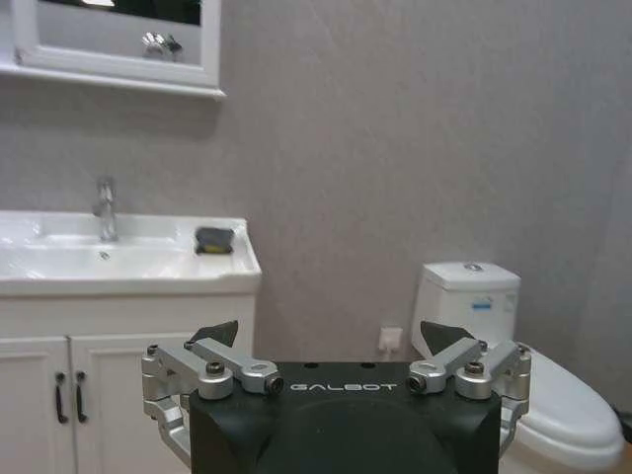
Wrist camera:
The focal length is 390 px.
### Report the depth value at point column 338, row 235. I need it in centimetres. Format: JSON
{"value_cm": 137.4}

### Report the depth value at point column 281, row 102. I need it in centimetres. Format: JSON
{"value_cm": 121.5}

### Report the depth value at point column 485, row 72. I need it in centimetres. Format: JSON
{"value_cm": 134.3}

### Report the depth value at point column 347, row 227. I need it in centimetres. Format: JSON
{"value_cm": 137.3}

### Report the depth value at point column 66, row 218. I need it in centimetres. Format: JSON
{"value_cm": 113.3}

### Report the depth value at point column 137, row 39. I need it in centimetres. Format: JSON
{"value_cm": 101.5}

